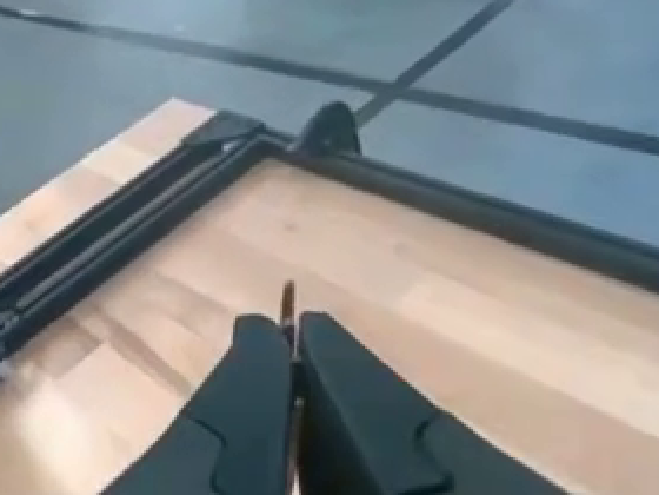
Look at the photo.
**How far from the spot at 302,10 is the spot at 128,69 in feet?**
2.4 feet

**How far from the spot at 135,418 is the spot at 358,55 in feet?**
7.6 feet

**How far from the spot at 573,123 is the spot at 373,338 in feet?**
5.9 feet

